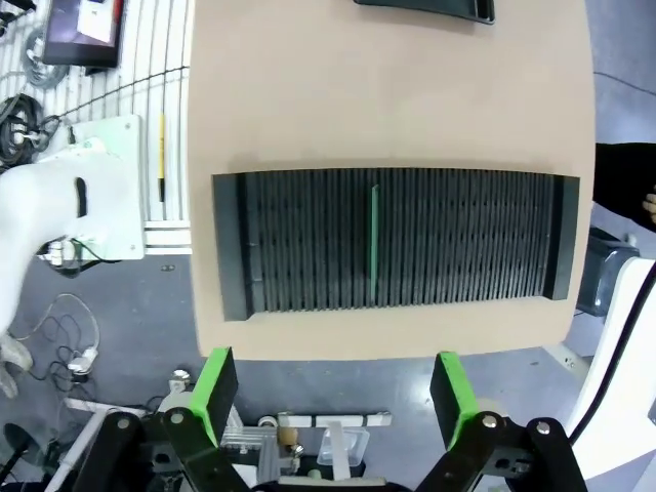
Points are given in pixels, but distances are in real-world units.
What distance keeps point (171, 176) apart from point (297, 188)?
264 millimetres

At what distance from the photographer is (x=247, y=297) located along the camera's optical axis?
0.437 m

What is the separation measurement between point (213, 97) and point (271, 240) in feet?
0.641

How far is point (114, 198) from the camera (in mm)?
518

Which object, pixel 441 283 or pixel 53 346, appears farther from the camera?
pixel 53 346

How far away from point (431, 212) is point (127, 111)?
517 millimetres

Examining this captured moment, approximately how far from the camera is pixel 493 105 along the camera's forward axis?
0.432 meters

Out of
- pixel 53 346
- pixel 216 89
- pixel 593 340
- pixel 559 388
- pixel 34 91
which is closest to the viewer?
pixel 216 89

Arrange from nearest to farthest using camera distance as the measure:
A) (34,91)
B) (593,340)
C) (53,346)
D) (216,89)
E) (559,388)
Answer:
1. (216,89)
2. (34,91)
3. (53,346)
4. (593,340)
5. (559,388)

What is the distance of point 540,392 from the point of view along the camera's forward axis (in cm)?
166.4

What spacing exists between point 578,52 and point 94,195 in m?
0.771

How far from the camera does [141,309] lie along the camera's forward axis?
1.405 m

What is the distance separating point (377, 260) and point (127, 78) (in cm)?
51.9

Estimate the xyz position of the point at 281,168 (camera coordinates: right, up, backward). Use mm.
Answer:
(-56, 108, -442)

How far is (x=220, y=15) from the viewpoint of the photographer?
1.270 feet

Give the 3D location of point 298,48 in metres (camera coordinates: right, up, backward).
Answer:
(-0.035, 0.258, -0.405)

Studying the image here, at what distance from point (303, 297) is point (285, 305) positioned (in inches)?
1.01

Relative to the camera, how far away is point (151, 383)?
149.3 centimetres

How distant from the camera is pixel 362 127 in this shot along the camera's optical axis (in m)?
0.435

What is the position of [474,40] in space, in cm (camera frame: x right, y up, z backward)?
(20.0, 29.2, -40.8)

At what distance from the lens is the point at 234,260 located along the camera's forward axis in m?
0.418

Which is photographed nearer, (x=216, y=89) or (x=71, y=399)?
(x=216, y=89)

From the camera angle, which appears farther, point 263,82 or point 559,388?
point 559,388
